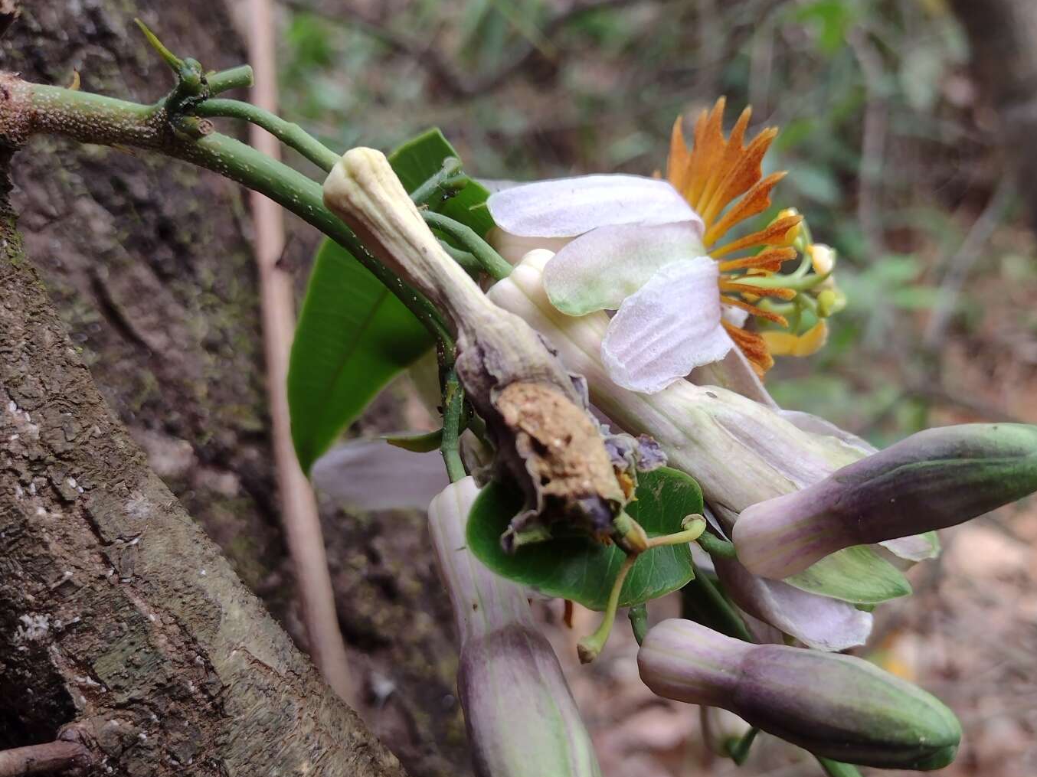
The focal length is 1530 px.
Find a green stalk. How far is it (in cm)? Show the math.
Location: (214, 159)
Endpoints: (22, 81), (452, 337)
Apparent span = sqrt((452 - 22)^2 + (337 - 81)^2) = 500 px
Actual span ≈ 5.6 cm
Distance from the camera = focal length * actual span / apparent span = 1530 * 5.6 / 500 = 17.1 cm
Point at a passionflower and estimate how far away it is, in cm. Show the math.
Location: (704, 426)
Endpoints: (495, 285), (924, 557)
Apparent span = sqrt((924 - 495)^2 + (557 - 285)^2) = 508 px
Actual span ≈ 5.9 cm
Distance from the camera = focal length * actual span / apparent span = 1530 * 5.9 / 508 = 17.8 cm
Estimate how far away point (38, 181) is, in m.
0.227
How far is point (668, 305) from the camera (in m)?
0.181
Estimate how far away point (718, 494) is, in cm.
17.6
